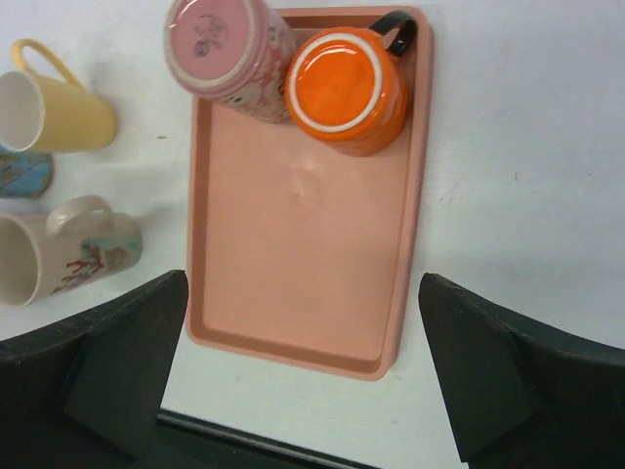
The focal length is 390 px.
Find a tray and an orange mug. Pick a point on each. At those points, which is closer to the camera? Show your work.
Tray: pixel (303, 229), depth ≈ 39.1 cm
Orange mug: pixel (346, 93), depth ≈ 27.4 cm
Comparison: 27.4 < 39.1
Closer to the camera: orange mug
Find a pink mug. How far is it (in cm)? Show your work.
Position in the image: (230, 49)
Edges: (165, 47), (289, 64)
Span in pixels = √((289 - 165)² + (64 - 47)²) = 125 px
Physical span ≈ 9.1 cm
Distance = focal length · physical span / span in pixels = 390 · 9.1 / 125 = 28.4 cm
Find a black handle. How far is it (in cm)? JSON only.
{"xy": [395, 19], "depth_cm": 28.9}
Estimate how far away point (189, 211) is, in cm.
40.8
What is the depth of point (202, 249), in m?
0.42
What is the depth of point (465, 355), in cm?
10.6
